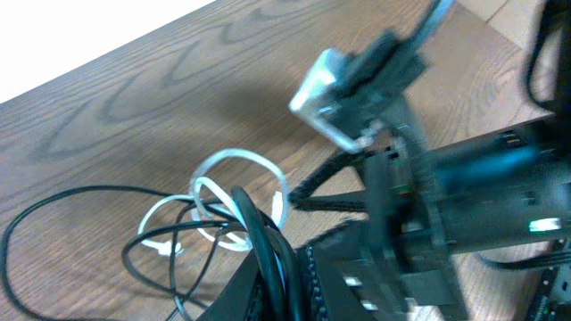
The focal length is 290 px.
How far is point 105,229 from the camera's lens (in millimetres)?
360

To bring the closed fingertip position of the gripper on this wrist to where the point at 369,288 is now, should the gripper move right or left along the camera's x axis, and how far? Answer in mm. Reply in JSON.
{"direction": "right", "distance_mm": 40}

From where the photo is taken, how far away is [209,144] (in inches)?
17.08

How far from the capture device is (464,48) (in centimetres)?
64.6

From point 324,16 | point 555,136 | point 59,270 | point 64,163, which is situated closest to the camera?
point 555,136

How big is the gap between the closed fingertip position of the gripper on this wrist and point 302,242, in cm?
31.7

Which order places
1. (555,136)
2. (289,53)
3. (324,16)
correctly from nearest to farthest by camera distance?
1. (555,136)
2. (289,53)
3. (324,16)

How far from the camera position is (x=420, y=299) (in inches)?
5.21

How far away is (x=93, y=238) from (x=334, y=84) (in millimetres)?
365

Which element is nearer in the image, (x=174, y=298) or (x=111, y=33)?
(x=174, y=298)

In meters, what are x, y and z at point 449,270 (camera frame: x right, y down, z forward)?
(0.068, 0.046, 0.122)

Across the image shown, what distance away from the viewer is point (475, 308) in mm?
410

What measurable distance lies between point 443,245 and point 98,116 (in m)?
0.463

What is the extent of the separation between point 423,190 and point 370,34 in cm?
55.7

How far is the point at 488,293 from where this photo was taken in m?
0.423

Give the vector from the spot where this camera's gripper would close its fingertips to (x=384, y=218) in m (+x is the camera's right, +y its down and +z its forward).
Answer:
(0.046, -0.007, 0.038)

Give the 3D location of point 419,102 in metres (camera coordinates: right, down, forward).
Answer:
(0.252, -0.111, 0.551)

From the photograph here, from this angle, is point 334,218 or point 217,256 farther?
point 334,218

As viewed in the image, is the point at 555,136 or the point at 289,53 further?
the point at 289,53

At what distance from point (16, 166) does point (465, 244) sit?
1.618ft

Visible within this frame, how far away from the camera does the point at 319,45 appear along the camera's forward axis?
0.564 m

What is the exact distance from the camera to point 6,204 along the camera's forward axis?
35.0 centimetres

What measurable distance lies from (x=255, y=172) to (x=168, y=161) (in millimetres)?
125

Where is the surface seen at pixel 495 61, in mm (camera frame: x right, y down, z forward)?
(470, -224, 648)

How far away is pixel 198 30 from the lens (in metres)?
0.519

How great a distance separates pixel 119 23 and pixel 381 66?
1.533 ft

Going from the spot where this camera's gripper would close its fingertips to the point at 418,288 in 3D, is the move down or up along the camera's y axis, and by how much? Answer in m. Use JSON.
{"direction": "down", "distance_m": 0.024}
